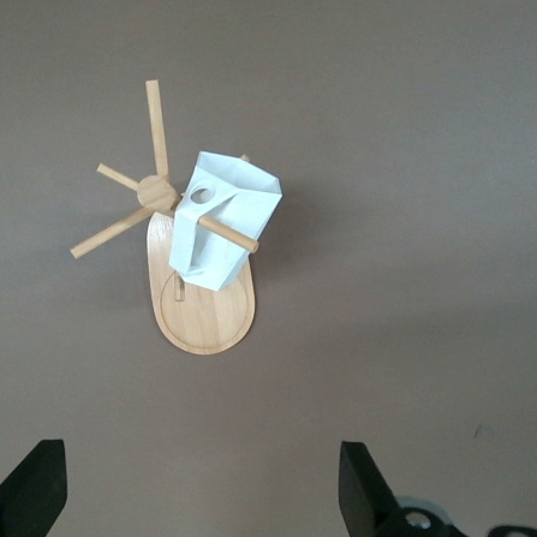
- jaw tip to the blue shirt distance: Can't see any blue shirt.
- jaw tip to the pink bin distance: Pink bin not found.
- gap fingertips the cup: 25 centimetres.
